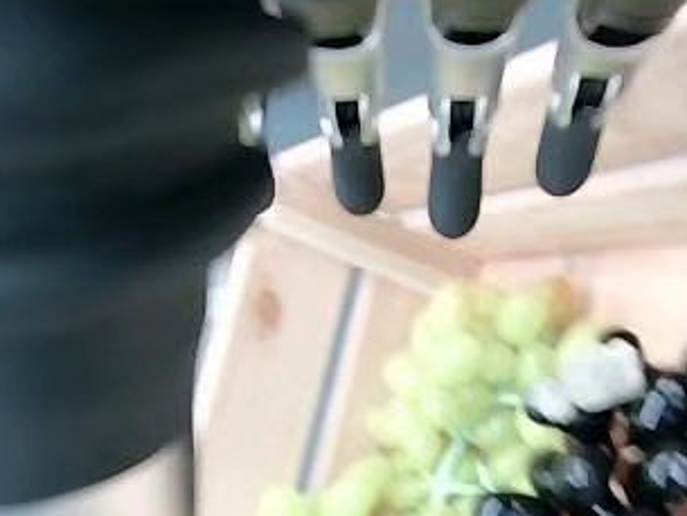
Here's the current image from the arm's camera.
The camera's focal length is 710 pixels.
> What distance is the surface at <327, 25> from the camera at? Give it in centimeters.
roughly 11.7 cm
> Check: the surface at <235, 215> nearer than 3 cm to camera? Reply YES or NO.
NO
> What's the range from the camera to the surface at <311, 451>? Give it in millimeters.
roughly 326 mm
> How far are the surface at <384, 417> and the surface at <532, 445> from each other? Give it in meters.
roughly 0.084 m
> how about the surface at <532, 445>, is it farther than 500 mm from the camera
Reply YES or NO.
NO
